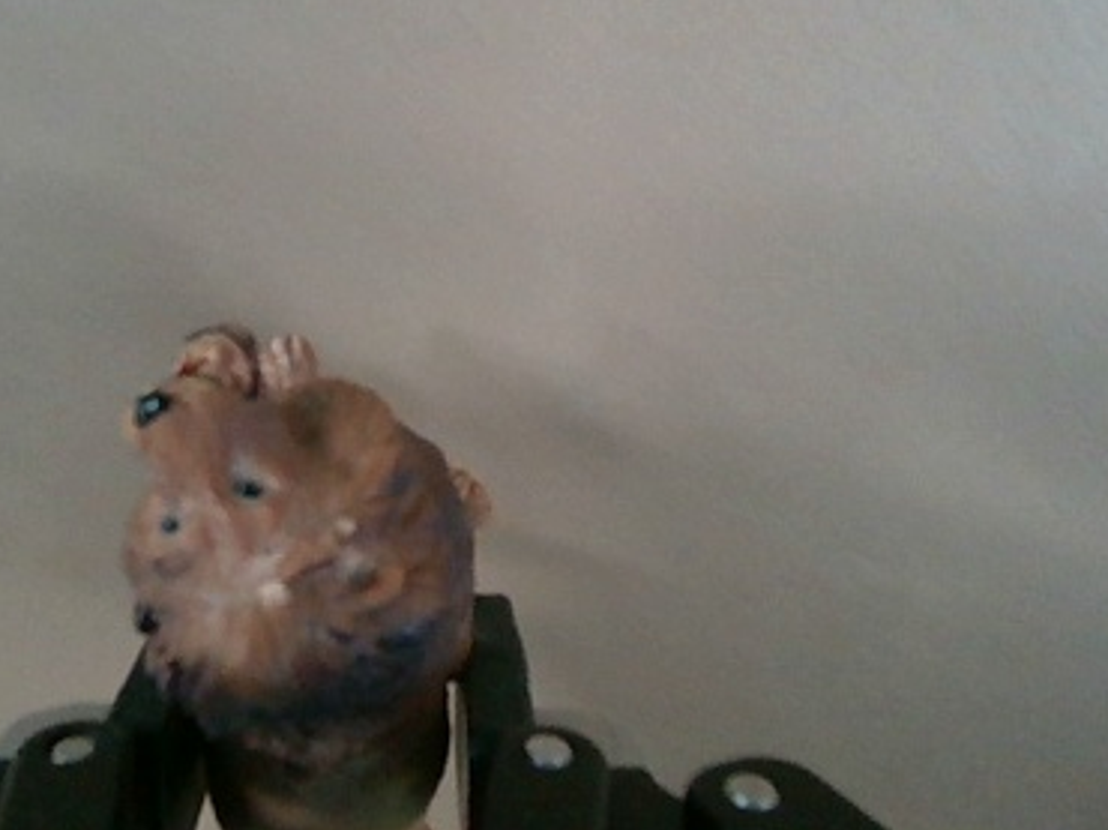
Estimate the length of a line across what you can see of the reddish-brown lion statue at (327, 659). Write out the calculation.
Actual span ≈ 3.1 cm
Edges: (143, 647), (460, 669)
Apparent span = √((460 − 143)² + (669 − 647)²) = 318 px
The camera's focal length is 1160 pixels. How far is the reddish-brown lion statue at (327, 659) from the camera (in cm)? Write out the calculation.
Depth = focal length × actual span / apparent span = 1160 × 3.1 / 318 = 11.3 cm
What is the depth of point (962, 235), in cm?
18.5
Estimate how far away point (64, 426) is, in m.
0.221
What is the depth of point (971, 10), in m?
0.178
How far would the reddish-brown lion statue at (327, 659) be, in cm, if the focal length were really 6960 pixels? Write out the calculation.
Depth = focal length × actual span / apparent span = 6960 × 3.1 / 318 = 67.8 cm
